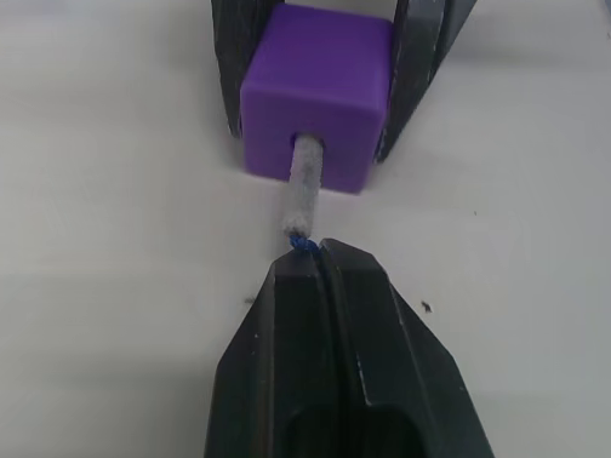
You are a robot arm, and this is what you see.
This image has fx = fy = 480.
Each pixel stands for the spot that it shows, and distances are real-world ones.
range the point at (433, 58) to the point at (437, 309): 52 mm
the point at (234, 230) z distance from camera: 106 mm
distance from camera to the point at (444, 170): 119 mm
